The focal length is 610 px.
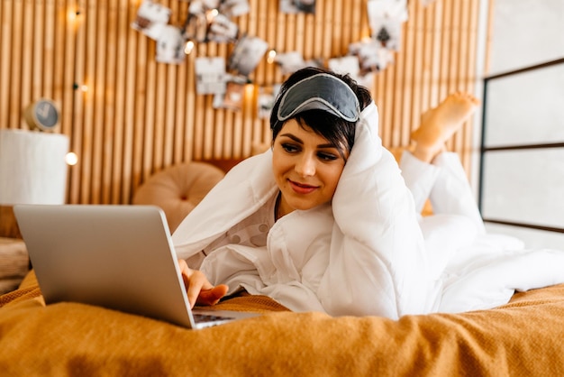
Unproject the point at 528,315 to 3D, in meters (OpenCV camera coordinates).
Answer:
(0.48, 0.25, 1.19)

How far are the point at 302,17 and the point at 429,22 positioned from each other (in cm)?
90

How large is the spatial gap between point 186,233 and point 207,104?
8.04 ft

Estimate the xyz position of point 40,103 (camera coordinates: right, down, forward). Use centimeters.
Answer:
(-132, -46, 334)

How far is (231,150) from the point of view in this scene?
12.8 ft

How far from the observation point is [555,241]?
368cm

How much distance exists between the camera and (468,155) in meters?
4.25

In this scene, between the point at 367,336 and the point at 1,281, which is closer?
the point at 367,336

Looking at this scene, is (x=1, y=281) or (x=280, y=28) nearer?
(x=1, y=281)

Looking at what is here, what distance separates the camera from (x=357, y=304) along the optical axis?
1229 millimetres

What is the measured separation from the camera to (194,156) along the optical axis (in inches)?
152

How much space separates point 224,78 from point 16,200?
145 cm

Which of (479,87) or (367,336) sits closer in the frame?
(367,336)

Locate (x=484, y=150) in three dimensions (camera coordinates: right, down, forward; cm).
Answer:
(140, -26, 423)

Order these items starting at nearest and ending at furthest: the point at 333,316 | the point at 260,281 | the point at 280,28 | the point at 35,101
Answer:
the point at 333,316 → the point at 260,281 → the point at 35,101 → the point at 280,28

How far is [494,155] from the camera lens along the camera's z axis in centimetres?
419

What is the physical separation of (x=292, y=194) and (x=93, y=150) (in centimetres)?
260

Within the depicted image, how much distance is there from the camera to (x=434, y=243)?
174 centimetres

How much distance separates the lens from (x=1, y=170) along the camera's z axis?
306 cm

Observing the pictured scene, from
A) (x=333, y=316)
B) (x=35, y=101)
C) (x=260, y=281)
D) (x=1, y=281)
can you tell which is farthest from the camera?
(x=35, y=101)

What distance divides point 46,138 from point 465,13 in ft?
9.43

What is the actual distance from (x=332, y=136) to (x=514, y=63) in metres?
3.18

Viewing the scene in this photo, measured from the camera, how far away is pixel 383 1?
4.05 m
